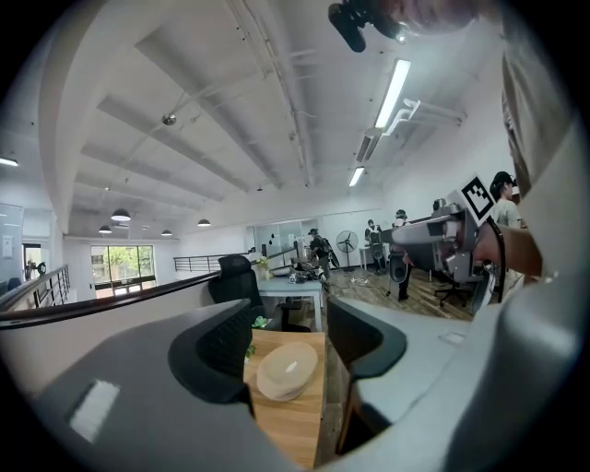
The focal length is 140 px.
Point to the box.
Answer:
(287, 371)

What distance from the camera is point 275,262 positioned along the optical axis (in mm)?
2447

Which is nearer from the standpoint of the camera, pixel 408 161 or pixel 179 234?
pixel 408 161

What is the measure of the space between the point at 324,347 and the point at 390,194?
5.407 m

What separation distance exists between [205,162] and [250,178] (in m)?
1.834

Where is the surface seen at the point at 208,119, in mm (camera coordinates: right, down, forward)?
(-1667, -2310, 2070)

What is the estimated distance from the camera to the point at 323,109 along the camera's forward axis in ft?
6.694

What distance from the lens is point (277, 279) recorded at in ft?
5.815

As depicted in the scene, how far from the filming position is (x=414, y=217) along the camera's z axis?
10.167 ft

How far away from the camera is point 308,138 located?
8.882ft

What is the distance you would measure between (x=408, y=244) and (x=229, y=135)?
3.349 metres

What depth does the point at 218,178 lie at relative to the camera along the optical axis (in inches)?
174.62

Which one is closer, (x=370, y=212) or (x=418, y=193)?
(x=418, y=193)

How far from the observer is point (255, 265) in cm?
175.9

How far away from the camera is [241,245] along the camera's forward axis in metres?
5.773

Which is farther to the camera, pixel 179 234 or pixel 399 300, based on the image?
pixel 179 234

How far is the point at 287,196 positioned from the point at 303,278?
4.613m

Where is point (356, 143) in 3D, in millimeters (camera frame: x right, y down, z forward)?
(1637, -2318, 2994)
